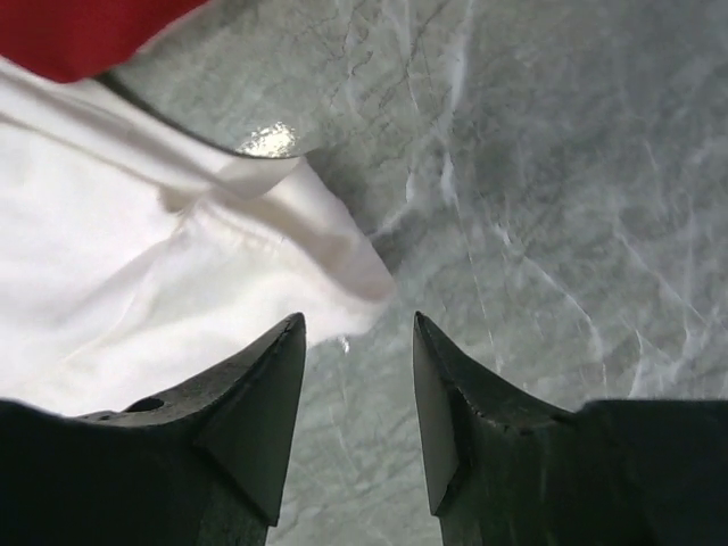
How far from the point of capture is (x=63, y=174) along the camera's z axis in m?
0.197

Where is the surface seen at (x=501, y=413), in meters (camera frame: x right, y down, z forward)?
(0.021, 0.023, 0.072)

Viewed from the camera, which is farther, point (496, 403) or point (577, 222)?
point (577, 222)

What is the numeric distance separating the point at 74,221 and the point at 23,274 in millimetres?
47

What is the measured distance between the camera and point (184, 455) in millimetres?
58

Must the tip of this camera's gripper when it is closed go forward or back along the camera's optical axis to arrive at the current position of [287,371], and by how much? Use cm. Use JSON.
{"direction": "back", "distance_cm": 2.8}

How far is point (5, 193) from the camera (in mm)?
205

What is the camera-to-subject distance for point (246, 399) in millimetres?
84

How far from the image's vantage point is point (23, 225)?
0.211 meters

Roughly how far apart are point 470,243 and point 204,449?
0.497ft

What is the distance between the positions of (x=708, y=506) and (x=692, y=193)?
0.189m

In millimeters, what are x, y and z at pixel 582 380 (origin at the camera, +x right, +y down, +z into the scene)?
(102, 53, 216)

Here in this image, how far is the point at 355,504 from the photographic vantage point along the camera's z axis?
10.29 inches

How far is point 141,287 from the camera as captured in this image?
0.184m

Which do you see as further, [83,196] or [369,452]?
[369,452]

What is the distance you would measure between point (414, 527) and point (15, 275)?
258mm

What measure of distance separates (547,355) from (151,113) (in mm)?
207

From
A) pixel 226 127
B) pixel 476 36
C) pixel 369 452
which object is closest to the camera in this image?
pixel 476 36

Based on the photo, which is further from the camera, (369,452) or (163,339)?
(369,452)

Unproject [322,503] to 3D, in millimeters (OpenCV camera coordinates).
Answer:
(-30, 138, 264)

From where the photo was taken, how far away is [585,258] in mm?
192

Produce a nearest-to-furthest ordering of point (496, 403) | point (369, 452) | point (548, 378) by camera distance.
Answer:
point (496, 403) < point (548, 378) < point (369, 452)

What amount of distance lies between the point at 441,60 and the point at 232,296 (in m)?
0.127

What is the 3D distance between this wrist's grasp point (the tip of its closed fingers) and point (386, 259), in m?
0.058

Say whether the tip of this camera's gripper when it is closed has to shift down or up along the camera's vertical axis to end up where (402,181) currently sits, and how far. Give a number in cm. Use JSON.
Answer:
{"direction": "up", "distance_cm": 5.6}

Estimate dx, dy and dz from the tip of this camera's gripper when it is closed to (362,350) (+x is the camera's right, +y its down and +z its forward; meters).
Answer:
(0.000, 0.021, 0.071)

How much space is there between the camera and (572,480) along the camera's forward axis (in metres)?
0.038
